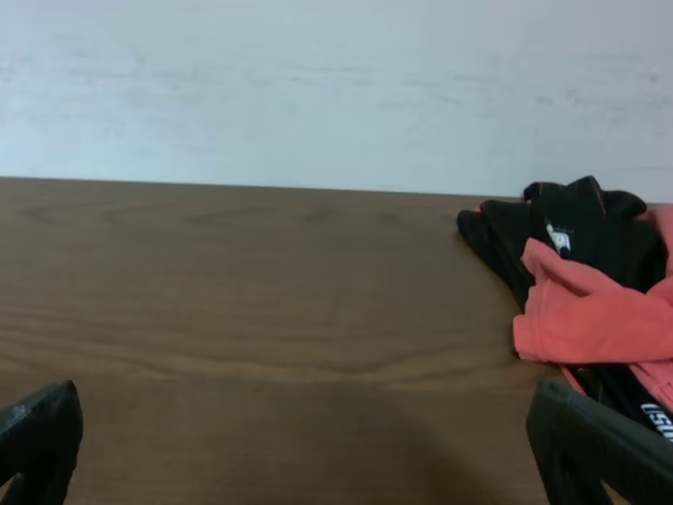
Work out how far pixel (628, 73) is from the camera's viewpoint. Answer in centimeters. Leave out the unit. 56.0
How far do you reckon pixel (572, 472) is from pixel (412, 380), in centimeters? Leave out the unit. 24.8
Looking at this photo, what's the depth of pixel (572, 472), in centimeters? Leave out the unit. 8.6
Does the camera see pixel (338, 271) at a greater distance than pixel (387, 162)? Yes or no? no
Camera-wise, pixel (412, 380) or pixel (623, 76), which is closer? pixel (412, 380)
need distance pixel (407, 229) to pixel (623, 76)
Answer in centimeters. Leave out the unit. 31.9
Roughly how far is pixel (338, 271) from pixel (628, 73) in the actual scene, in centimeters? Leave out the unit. 42.9
